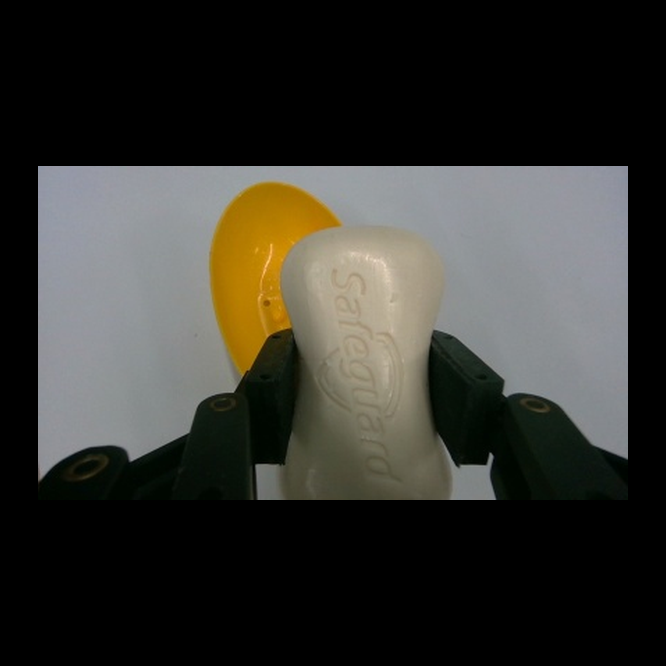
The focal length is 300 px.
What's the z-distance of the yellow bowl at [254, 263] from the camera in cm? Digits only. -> 16.0
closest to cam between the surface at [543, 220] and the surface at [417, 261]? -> surface at [417, 261]
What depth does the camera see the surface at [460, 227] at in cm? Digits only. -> 22.8
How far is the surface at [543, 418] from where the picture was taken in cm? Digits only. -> 6.2
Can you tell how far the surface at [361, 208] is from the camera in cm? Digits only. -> 22.5
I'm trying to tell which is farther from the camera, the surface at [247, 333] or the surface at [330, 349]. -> surface at [247, 333]
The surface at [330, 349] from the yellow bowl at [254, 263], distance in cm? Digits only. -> 9.6
